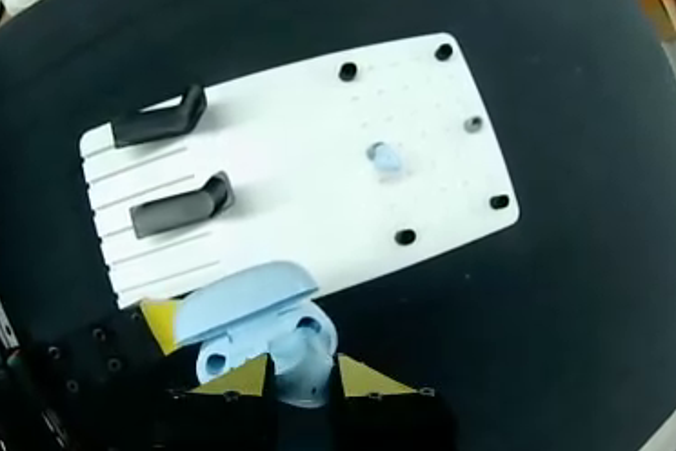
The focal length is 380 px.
What's the white board's width? Answer in cm.
Answer:
16.1
Where along the depth axis is the white board, counting from the camera? Answer in cm.
Answer:
25.5
